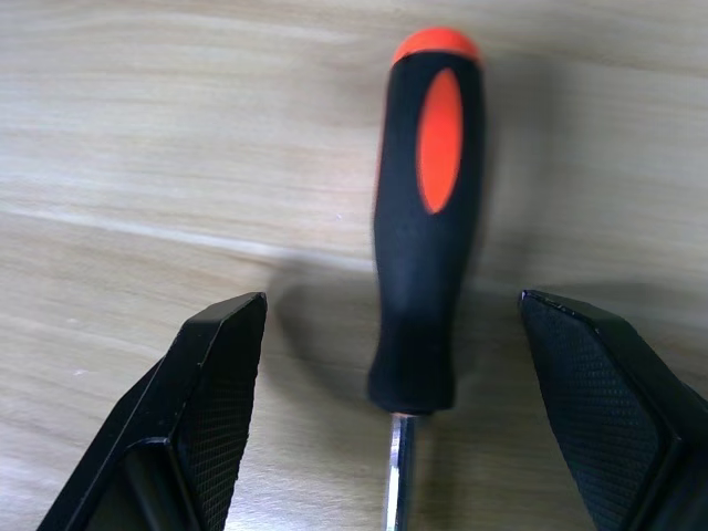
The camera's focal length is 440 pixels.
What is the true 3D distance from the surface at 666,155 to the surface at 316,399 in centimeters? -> 10.4 cm
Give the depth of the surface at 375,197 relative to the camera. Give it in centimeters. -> 10.0 cm
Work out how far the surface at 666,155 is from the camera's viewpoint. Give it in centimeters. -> 10.6 cm
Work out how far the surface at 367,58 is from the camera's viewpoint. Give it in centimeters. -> 12.3 cm
